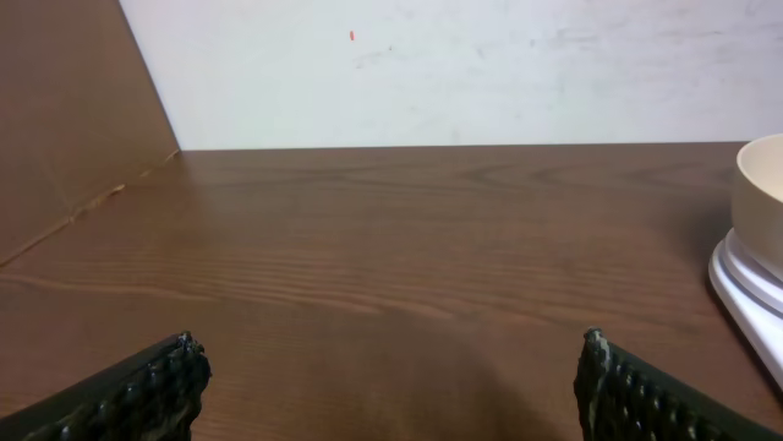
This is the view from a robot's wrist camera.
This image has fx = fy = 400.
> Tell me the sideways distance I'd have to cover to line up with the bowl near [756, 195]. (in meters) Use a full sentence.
The arm's lateral step to align the jaws with the bowl is 0.230 m right.
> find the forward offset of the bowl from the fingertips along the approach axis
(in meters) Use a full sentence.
Looking down the gripper's axis, the fingertips are behind the bowl by 0.161 m.
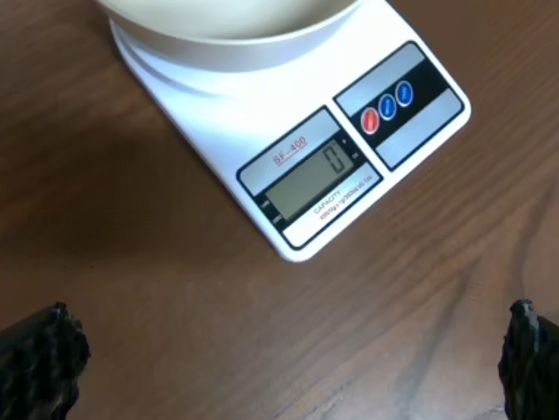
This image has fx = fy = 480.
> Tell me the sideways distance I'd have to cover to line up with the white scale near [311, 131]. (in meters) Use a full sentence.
The arm's lateral step to align the jaws with the white scale is 0.008 m right.
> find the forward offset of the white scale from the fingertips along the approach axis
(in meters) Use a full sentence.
Looking down the gripper's axis, the fingertips are behind the white scale by 0.188 m.
